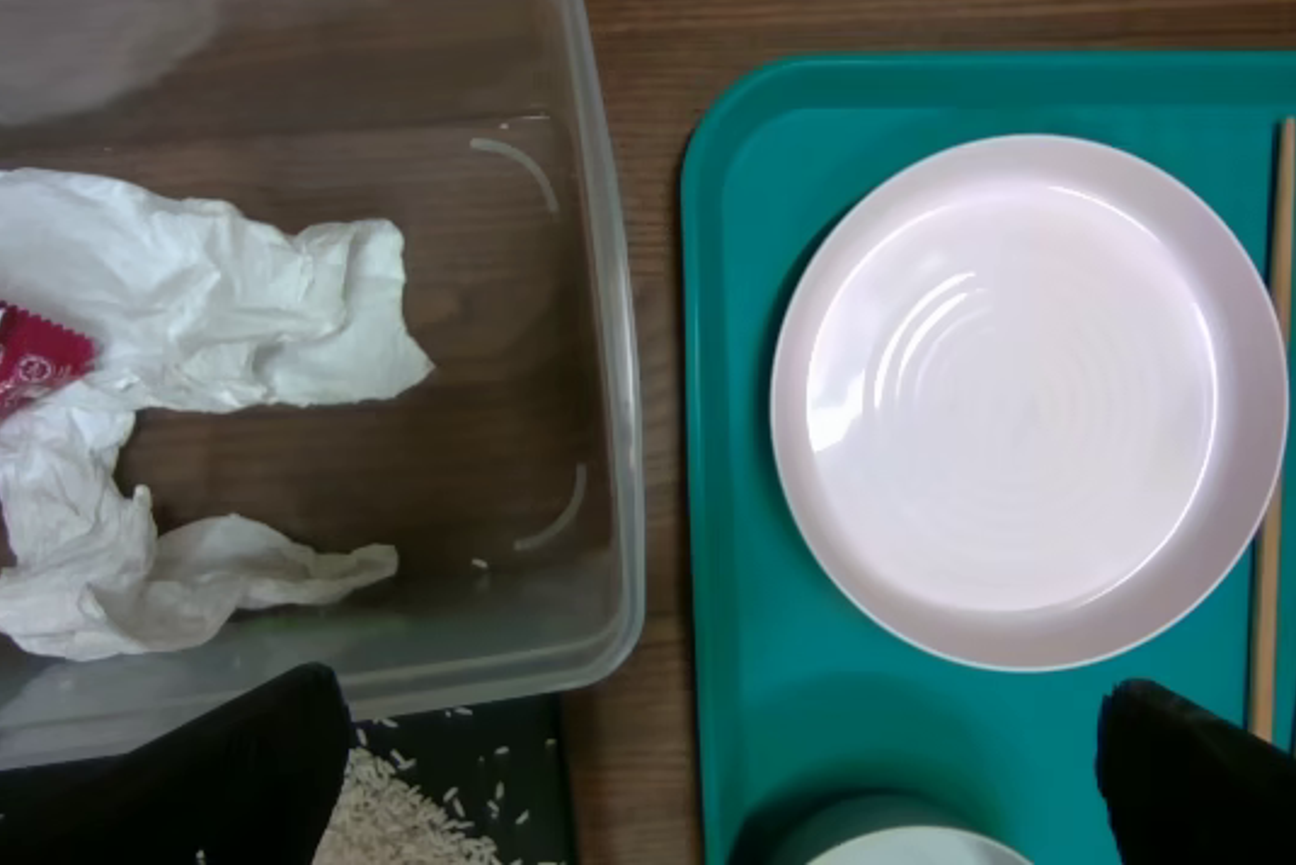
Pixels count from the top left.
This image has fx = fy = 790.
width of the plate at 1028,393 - 19.0 cm
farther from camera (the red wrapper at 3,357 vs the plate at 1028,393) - the plate
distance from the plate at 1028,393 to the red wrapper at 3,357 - 32.6 cm
